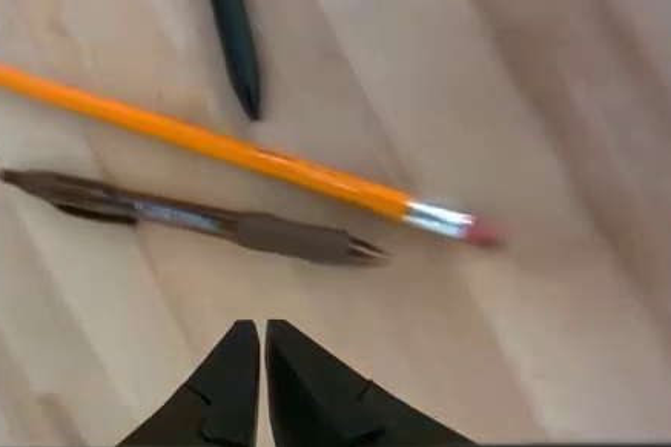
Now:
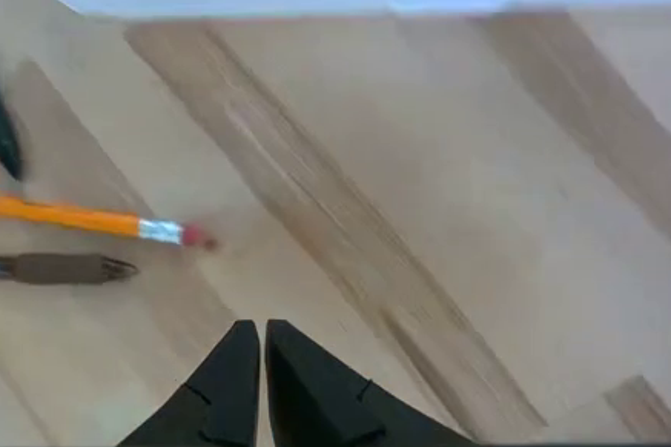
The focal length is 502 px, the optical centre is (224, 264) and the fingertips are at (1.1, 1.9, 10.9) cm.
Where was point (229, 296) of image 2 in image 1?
[495, 310]
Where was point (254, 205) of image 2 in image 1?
[568, 206]
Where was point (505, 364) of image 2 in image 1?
out of view
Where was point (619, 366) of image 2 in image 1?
out of view
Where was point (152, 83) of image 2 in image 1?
[468, 28]
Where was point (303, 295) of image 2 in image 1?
[599, 328]
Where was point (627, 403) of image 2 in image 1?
out of view
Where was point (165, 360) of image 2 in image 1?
[388, 363]
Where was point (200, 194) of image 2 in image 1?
[496, 181]
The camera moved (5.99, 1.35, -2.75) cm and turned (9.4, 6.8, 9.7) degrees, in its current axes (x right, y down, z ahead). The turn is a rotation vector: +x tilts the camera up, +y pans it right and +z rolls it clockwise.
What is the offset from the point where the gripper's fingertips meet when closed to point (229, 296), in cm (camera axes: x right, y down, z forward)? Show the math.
Same point in image 1: (495, 310)
Lens distortion: small
Corrected for the turn = (495, 310) rotated by (-9.4, -6.8, -9.7) degrees = (438, 349)
Disparity in x = 438 - 229 = 209 px
Pixels from centre = 438 - 224 = 214 px
Depth = (focal length * move right - pixels from centre * move ahead) / disparity = (502 * 5.99 - 214 * (-2.75)) / 209 = (3006.98 - (-588.5)) / 209 = 3595.48 / 209 = 17.2 cm
Right of the camera = (x - centre x) * depth / focal length = (229 - 224) * 17.2 / 502 = 0.2 cm
Down from the camera = (y - centre y) * depth / focal length = (296 - 264) * 17.2 / 502 = 1.1 cm
From the fingertips = (right, down, depth) - fingertips = (0.2, 1.1, 17.2) - (1.1, 1.9, 10.9) = (-0.9, -0.8, 6.3) cm
Between the fingers? no
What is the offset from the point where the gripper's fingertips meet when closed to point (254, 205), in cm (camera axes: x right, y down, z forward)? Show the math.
Same point in image 1: (568, 206)
Lens distortion: small
Corrected for the turn = (568, 206) rotated by (-9.4, -6.8, -9.7) degrees = (476, 242)
Disparity in x = 476 - 254 = 222 px
Pixels from centre = 476 - 224 = 252 px
Depth = (focal length * move right - pixels from centre * move ahead) / disparity = (502 * 5.99 - 252 * (-2.75)) / 222 = (3006.98 - (-693)) / 222 = 3699.98 / 222 = 16.7 cm
Right of the camera = (x - centre x) * depth / focal length = (254 - 224) * 16.7 / 502 = 1.0 cm
Down from the camera = (y - centre y) * depth / focal length = (205 - 264) * 16.7 / 502 = -2.0 cm
From the fingertips = (right, down, depth) - fingertips = (1.0, -2.0, 16.7) - (1.1, 1.9, 10.9) = (-0.1, -3.9, 5.8) cm
Between the fingers? no
